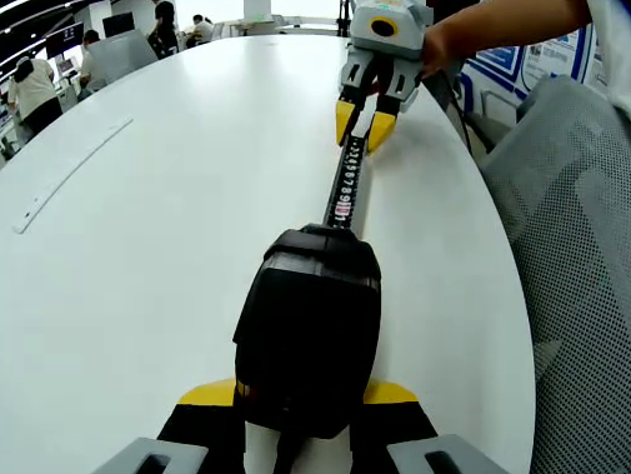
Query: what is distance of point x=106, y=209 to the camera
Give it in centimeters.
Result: 21.7 centimeters.
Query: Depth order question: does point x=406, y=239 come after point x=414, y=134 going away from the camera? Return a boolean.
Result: False
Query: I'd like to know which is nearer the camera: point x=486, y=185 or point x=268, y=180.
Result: Point x=268, y=180.
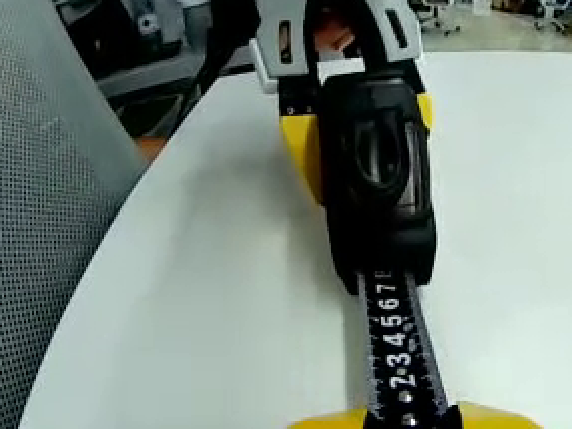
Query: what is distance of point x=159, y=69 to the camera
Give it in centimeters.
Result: 102.7 centimeters.
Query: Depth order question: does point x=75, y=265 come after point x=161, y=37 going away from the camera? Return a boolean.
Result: False
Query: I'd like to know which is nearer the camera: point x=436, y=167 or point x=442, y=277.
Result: Point x=442, y=277.
